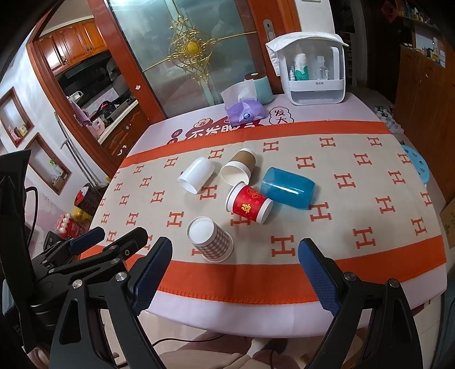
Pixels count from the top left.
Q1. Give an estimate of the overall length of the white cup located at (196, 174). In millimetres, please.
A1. 107mm

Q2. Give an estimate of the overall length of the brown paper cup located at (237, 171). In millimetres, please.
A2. 100mm

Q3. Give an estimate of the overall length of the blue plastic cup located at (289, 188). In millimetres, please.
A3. 109mm

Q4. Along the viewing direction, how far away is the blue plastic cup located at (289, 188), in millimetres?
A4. 342mm

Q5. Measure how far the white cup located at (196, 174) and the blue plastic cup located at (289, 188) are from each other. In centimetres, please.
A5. 24.1cm

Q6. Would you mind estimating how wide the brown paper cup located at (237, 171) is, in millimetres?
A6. 66mm

